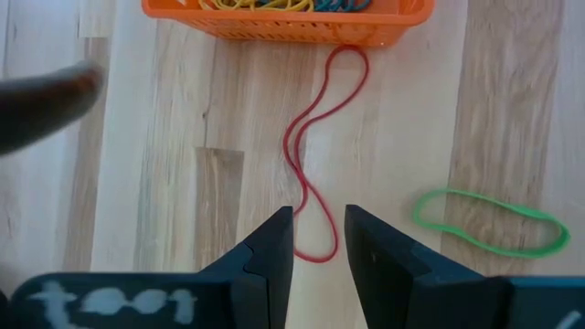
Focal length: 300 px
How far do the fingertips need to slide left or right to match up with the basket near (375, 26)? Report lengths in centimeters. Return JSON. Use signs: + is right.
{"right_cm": 3}
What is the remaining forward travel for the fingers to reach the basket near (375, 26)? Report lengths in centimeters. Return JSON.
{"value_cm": 6}
